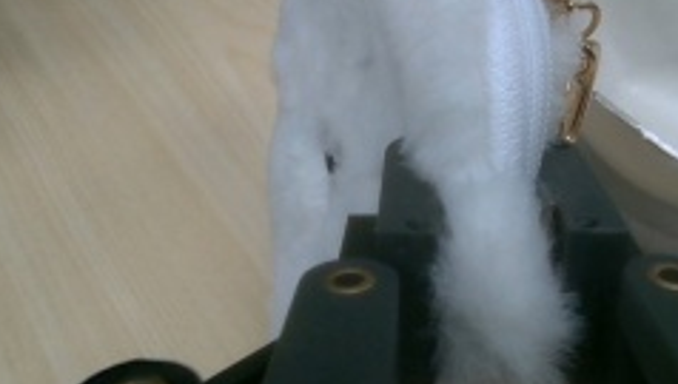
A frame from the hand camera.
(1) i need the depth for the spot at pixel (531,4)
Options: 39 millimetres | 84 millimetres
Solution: 84 millimetres
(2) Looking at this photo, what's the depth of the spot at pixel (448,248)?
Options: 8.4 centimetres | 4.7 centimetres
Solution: 8.4 centimetres
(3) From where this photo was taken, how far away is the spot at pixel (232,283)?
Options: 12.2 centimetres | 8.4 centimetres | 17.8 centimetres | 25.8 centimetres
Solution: 25.8 centimetres
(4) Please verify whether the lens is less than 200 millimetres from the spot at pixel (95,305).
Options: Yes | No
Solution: No
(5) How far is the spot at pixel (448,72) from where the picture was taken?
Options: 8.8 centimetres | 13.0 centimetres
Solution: 8.8 centimetres
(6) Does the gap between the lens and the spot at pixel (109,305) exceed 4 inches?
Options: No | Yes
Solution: Yes
